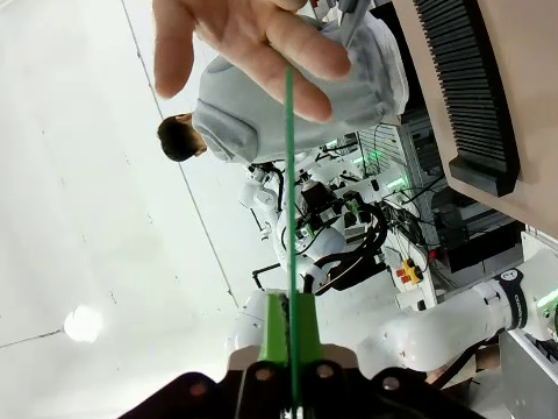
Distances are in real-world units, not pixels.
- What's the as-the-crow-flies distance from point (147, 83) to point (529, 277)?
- 4.85 m.
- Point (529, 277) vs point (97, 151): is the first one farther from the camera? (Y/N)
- N.
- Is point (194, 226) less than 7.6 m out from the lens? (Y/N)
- Y.
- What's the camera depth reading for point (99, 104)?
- 4.71 m.
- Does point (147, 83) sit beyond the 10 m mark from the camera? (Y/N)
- N.
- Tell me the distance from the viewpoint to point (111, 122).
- 4.79 m.
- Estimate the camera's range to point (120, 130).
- 4.84 m.
